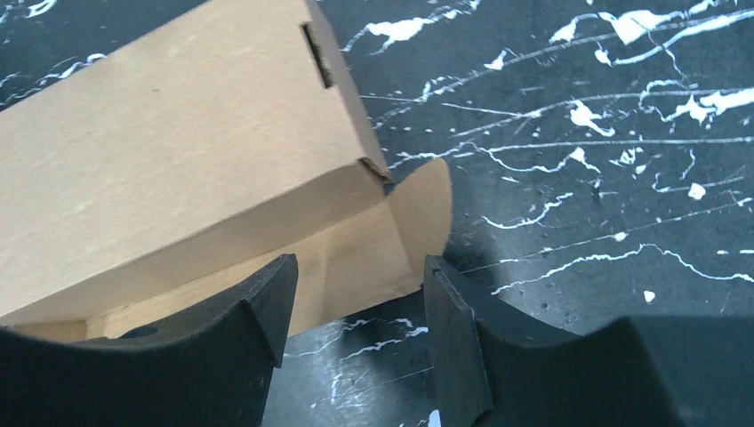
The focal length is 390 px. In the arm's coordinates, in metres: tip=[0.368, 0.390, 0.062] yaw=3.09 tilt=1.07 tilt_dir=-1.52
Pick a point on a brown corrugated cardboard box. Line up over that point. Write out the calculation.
Brown corrugated cardboard box: at (195, 165)
Spot straight below the gripper: (373, 268)
Gap right in the picture ≈ -0.060 m
Gap up in the picture ≈ 0.038 m
Picture right, in the arm's axes = (cos(yaw), sin(yaw)) = (cos(3.09), sin(3.09)) = (-0.999, 0.052)
Picture up, in the arm's axes = (-sin(yaw), cos(yaw)) = (-0.052, -0.999)
Move = gap right × picture right + gap up × picture up = -0.060 × (-0.999, 0.052) + 0.038 × (-0.052, -0.999) = (0.058, -0.041) m
New position = tip + move = (0.368, 0.390) + (0.058, -0.041) = (0.426, 0.349) m
Length of the move = √(0.058² + (-0.041)²) = 0.071 m
Lined up to begin with (within 0.02 m)? 0.071 ≥ 0.02, so no
